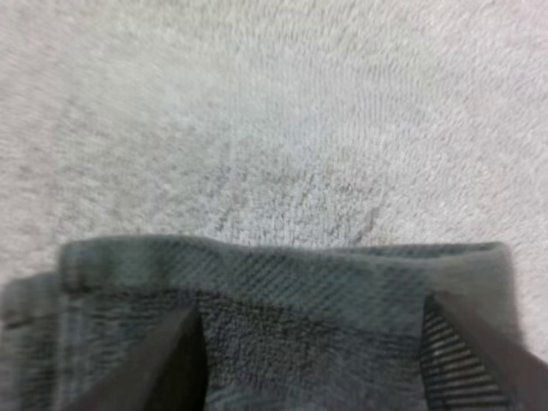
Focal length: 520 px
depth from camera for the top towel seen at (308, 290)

4.7 in

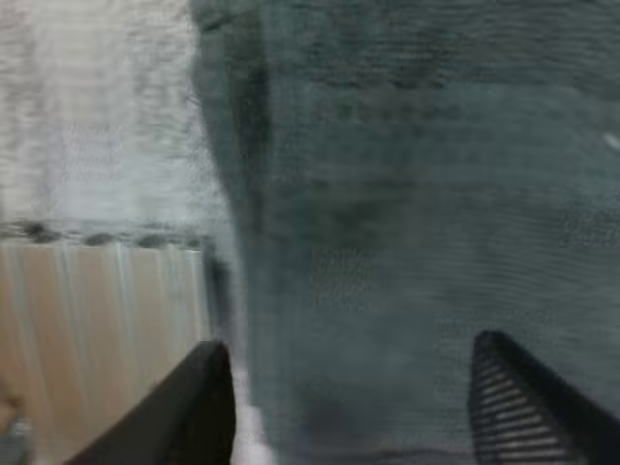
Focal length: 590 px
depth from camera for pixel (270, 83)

7.8 in

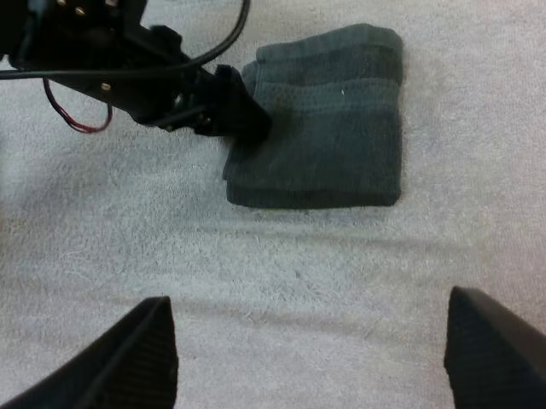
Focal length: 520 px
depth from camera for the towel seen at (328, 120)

17.7 in

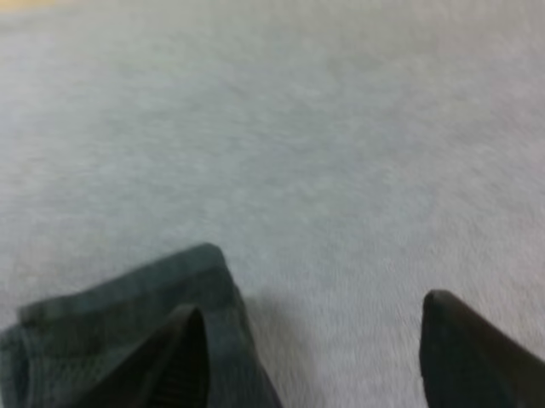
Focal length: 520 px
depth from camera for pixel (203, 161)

16.6 in

